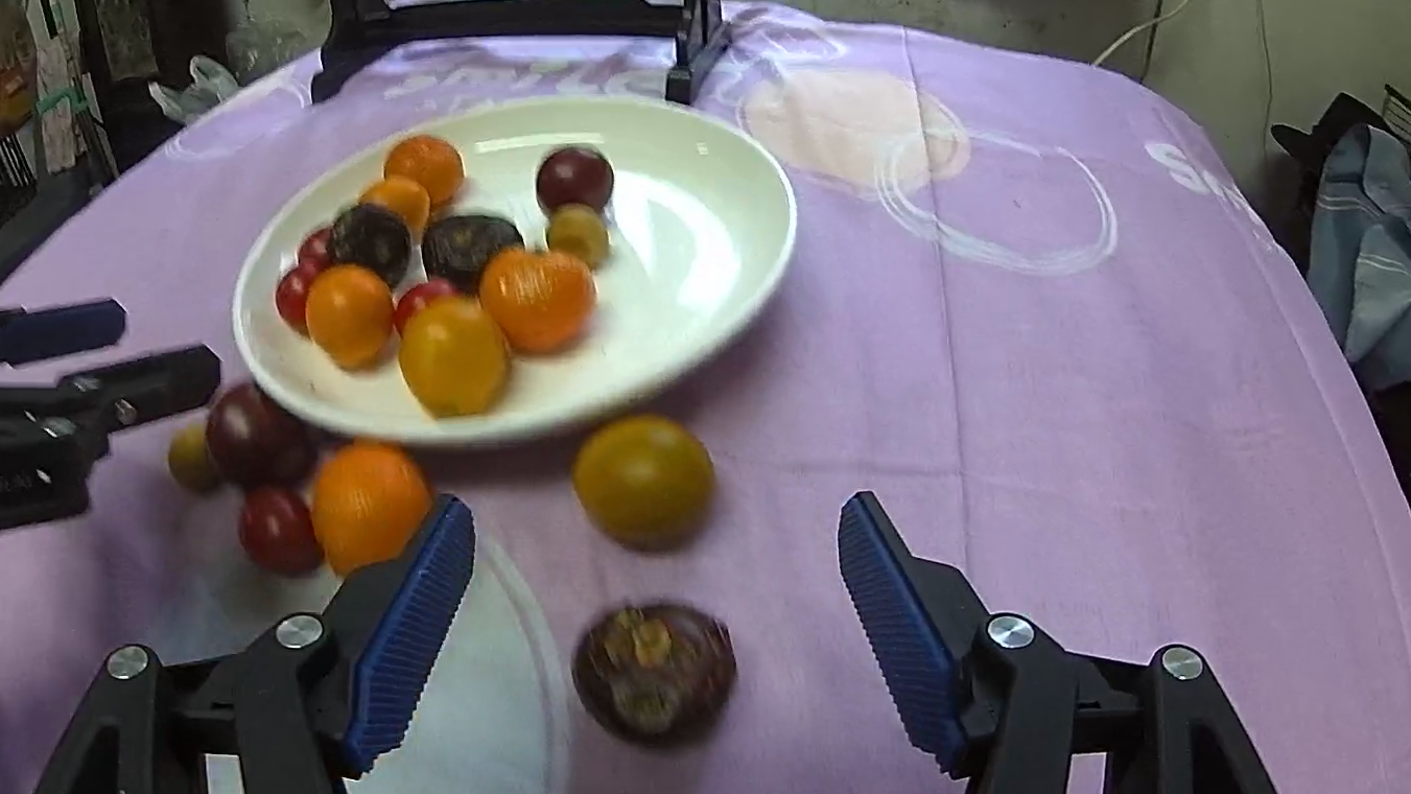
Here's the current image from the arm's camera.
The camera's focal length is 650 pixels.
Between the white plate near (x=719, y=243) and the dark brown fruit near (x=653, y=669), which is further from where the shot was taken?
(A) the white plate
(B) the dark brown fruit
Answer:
A
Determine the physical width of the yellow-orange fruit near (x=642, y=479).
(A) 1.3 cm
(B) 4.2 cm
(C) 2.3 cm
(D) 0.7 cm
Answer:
B
